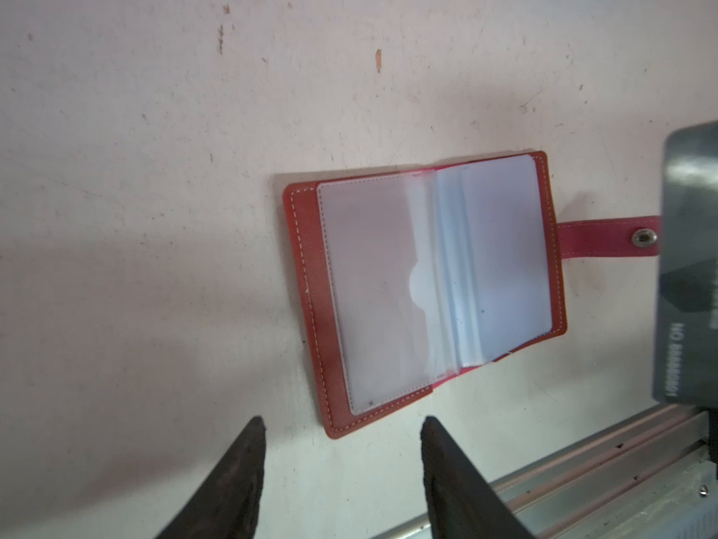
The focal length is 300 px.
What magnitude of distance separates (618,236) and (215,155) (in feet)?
0.69

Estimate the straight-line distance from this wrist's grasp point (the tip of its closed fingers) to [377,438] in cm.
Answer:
6.0

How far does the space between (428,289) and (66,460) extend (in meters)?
0.15

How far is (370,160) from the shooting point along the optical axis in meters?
0.14

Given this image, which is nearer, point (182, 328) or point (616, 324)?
point (182, 328)

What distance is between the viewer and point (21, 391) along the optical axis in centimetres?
9.3

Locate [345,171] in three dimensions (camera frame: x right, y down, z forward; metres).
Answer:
(-0.006, -0.041, 0.134)

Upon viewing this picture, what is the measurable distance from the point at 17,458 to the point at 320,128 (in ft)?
0.50

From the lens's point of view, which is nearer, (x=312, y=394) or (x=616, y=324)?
(x=312, y=394)

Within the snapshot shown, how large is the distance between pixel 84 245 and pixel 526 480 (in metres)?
0.25

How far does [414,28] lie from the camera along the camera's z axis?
145 mm

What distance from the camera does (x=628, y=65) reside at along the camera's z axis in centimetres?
21.5

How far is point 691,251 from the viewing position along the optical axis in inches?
3.80

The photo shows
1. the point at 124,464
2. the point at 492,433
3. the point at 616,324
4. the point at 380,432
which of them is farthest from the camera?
the point at 616,324

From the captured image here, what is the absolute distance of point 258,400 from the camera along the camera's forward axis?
4.87 inches

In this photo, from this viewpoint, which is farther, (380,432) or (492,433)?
(492,433)

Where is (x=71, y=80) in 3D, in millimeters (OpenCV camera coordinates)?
(-95, -58, 94)

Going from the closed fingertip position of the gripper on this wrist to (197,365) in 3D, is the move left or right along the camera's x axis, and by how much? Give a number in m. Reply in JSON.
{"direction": "left", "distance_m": 0.057}

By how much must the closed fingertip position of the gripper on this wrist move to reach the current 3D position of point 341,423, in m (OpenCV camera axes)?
(-0.002, 0.013, 0.038)

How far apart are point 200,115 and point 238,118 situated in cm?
1.4

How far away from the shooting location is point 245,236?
11.8 centimetres

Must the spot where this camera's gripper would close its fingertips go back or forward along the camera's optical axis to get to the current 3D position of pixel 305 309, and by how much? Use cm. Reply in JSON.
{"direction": "forward", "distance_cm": 2.9}

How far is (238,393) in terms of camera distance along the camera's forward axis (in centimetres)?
12.0

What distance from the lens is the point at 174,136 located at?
10.6 cm

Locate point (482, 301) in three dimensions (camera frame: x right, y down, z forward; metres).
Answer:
(0.064, 0.015, 0.161)

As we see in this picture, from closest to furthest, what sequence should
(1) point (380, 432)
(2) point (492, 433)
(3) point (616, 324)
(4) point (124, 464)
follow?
(4) point (124, 464)
(1) point (380, 432)
(2) point (492, 433)
(3) point (616, 324)
